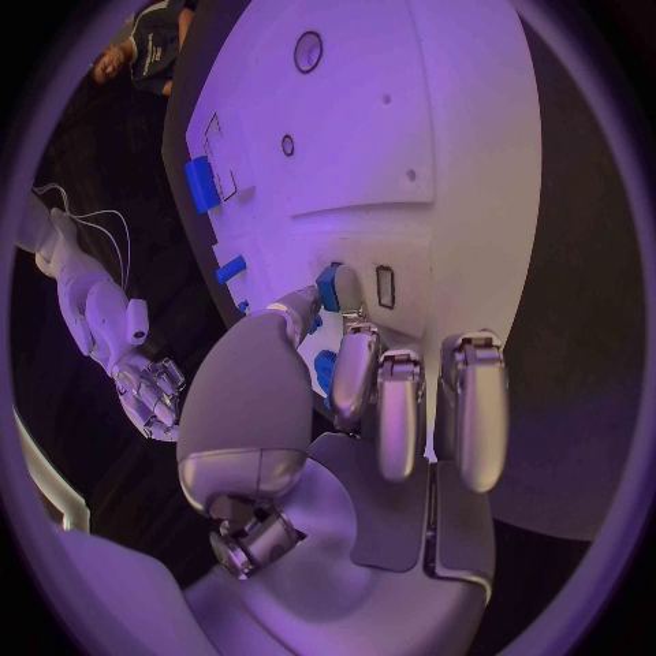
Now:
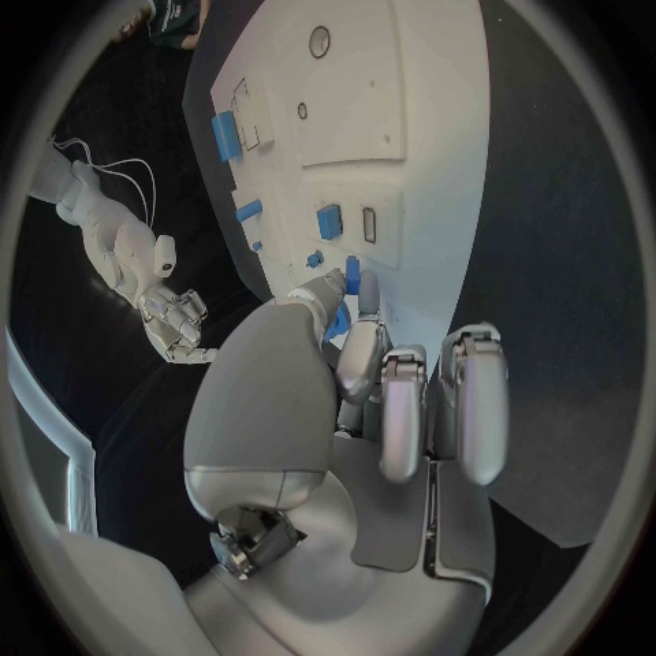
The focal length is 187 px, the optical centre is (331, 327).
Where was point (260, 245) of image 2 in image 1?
[246, 304]
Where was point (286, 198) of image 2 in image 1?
[273, 255]
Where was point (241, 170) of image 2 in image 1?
[221, 222]
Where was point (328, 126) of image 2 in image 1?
[325, 161]
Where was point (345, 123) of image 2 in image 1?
[348, 156]
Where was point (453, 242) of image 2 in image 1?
[492, 301]
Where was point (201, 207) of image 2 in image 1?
[185, 259]
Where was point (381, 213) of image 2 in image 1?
[403, 273]
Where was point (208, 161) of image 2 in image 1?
[188, 213]
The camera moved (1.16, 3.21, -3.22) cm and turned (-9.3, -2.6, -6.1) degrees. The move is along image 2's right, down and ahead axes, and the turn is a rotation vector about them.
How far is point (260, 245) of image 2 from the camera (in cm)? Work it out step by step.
In image 1: (246, 304)
Lens distortion: too large to triangulate
Depth ≈ 30.4 cm
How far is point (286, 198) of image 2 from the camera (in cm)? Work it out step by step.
In image 1: (273, 255)
Lens distortion: too large to triangulate
Depth ≈ 20.9 cm
